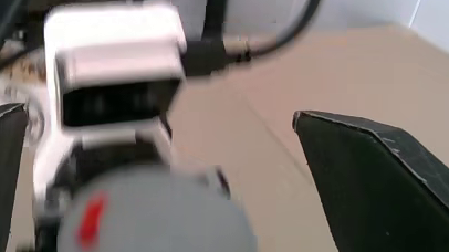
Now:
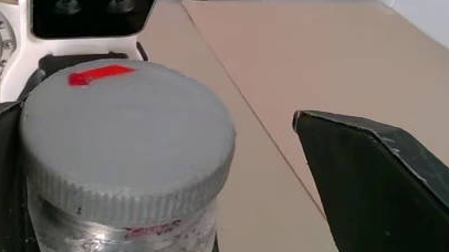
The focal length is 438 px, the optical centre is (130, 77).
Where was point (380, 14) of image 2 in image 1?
[400, 37]
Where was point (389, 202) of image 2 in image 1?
on the gripper
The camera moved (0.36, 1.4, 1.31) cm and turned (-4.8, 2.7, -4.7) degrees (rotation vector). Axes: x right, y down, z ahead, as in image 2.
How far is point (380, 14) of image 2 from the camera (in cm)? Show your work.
Match in image 1: (400, 37)
Lens distortion: small
Without the rotation = (400, 37) rotated by (4.8, -2.7, 4.7) degrees = (378, 22)
Shift in y = 22 − 14 = 8 px, too small to triangulate
Depth by eye ≈ 79.1 cm
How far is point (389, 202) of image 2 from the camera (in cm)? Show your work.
Match in image 1: it moves with the camera, so can't triangulate
Depth by eye ≈ 7.0 cm
